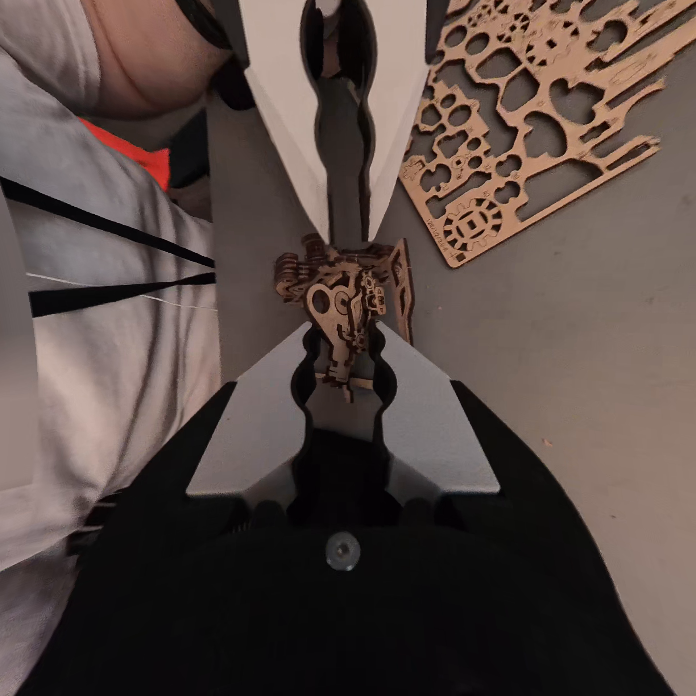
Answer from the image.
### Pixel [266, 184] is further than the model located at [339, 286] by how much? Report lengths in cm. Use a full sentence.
The depth of pixel [266, 184] minus the depth of the model located at [339, 286] comes out to 10.7 centimetres.

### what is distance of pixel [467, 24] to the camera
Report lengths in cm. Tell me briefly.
The camera is separated from pixel [467, 24] by 17.5 centimetres.

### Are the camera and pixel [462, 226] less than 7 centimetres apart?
no

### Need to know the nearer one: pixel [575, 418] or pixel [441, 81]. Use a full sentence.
Comparing pixel [575, 418] with pixel [441, 81], the nearer to the camera is pixel [575, 418].

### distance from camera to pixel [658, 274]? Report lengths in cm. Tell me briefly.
From the lens, pixel [658, 274] is about 13.0 centimetres away.

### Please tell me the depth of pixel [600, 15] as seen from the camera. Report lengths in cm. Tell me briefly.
The camera sees pixel [600, 15] at a depth of 14.8 centimetres.

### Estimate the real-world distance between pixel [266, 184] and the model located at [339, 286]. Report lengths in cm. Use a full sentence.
The distance separating pixel [266, 184] and the model located at [339, 286] is roughly 16.3 centimetres.

